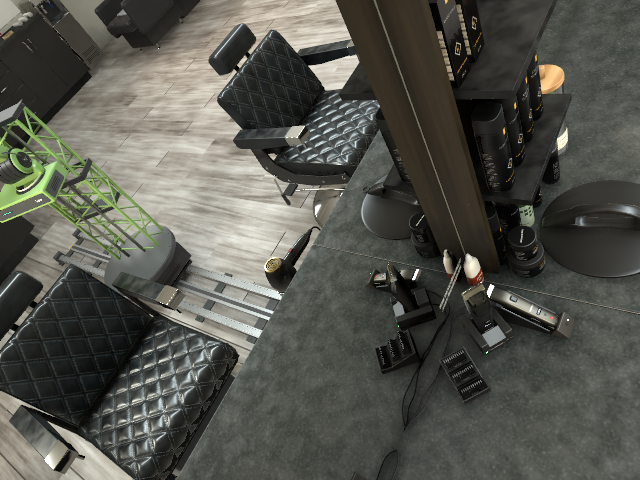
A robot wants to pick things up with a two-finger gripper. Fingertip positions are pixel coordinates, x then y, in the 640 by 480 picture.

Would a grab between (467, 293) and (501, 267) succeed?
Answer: No

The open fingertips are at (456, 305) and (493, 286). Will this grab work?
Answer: Yes

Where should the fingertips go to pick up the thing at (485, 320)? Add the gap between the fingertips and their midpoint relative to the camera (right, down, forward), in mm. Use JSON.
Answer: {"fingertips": [[459, 304], [488, 286]], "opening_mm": 67, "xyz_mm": [308, 111, 972]}

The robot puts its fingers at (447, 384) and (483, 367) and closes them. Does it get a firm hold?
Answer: Yes

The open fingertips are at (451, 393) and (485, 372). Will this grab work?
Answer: Yes

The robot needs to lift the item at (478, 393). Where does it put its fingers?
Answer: [[446, 379], [476, 360]]

